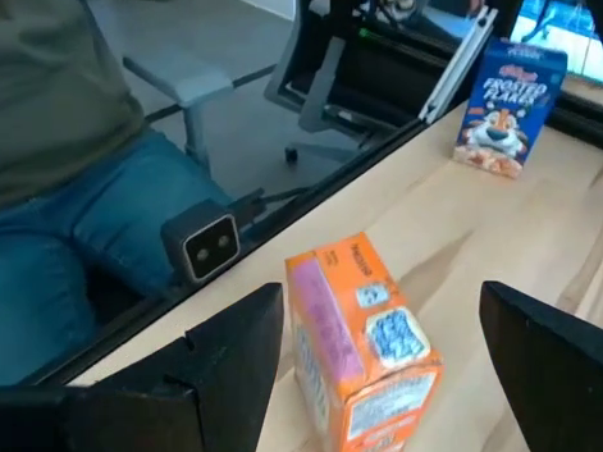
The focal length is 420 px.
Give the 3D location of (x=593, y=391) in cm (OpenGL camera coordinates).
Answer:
(4.5, -2.6, -5.9)

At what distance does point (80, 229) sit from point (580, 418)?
66.3 cm

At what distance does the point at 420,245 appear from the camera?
1.166ft

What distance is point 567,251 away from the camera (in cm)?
35.0

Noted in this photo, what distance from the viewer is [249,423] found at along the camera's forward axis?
82mm

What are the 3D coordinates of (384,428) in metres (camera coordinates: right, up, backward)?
(0.037, -0.090, -0.180)

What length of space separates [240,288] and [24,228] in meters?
0.407

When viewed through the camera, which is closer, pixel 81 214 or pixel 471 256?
pixel 471 256

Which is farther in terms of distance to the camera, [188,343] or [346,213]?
[346,213]

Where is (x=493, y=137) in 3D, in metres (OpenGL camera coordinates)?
(0.195, 0.090, -0.401)

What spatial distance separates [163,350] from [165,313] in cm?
25.0

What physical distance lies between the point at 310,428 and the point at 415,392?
111 mm

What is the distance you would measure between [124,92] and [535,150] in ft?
1.928

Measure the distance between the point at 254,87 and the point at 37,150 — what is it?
5.484ft

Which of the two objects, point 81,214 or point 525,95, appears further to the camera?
point 81,214

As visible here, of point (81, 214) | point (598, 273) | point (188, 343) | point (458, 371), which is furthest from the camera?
point (81, 214)

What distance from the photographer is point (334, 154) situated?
67.34 inches

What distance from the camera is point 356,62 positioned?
0.678 m

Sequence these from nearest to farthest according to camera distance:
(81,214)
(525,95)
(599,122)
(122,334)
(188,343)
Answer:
1. (188,343)
2. (122,334)
3. (525,95)
4. (599,122)
5. (81,214)

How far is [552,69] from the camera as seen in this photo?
1.111ft

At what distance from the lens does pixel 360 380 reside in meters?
0.148

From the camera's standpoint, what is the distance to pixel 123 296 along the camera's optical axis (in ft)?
2.216

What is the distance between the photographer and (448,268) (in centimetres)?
33.7
